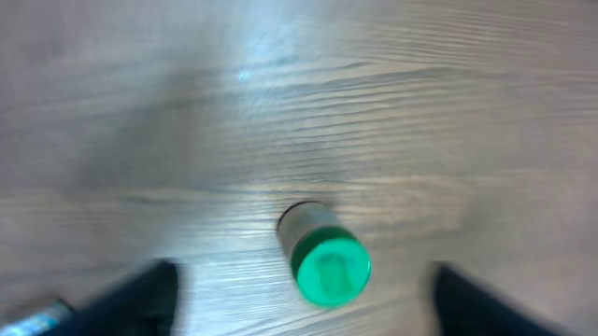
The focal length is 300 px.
- the green lid at <334, 267> offset left or right of the jaws: right 2.9 cm
- forward distance from the gripper tips along the gripper's pointing direction to the green lid at <334, 267>: 11.6 cm
